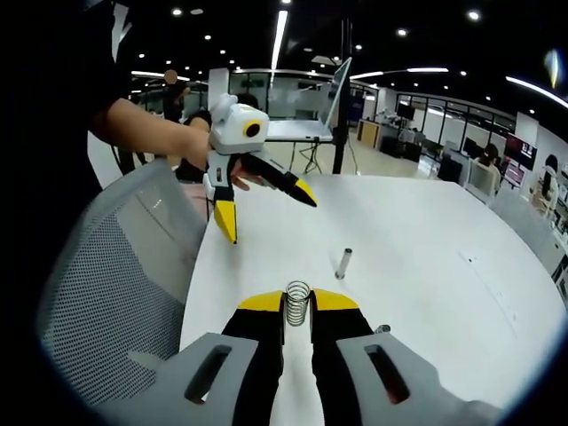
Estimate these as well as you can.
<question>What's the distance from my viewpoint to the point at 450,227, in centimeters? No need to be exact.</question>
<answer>roughly 42 cm</answer>
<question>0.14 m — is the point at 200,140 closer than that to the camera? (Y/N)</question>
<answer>N</answer>
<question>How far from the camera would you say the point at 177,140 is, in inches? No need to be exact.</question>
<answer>roughly 10 in</answer>
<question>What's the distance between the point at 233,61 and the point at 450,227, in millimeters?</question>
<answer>roughly 6464 mm</answer>
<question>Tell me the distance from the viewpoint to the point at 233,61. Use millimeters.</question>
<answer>roughly 4310 mm</answer>
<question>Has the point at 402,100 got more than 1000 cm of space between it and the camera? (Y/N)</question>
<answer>N</answer>
